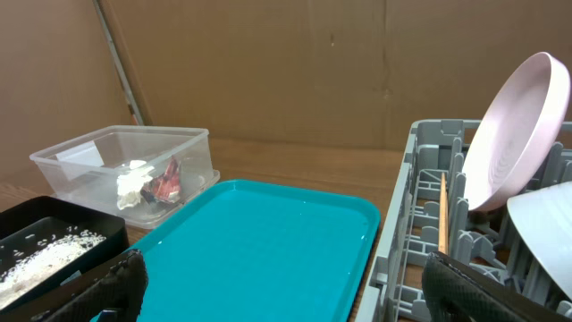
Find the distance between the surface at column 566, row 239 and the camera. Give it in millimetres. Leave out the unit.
193
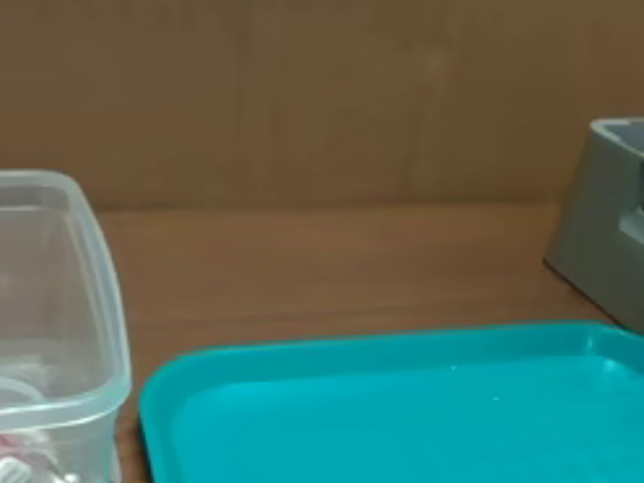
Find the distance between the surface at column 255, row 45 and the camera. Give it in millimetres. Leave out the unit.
598
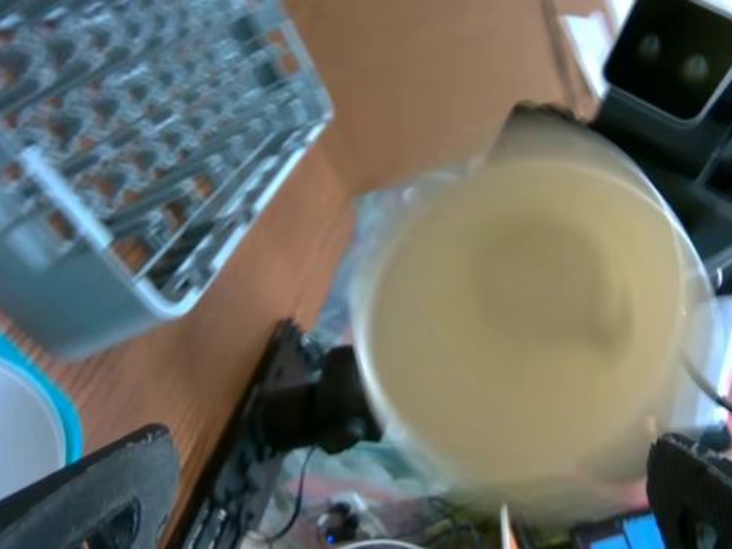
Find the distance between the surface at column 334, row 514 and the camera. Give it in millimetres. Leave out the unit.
1595
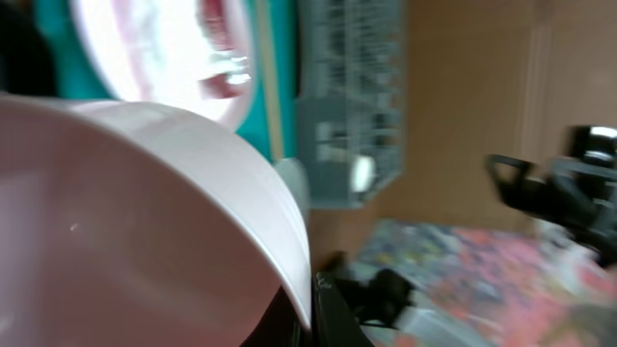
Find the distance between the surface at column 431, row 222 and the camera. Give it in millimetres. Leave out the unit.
1022
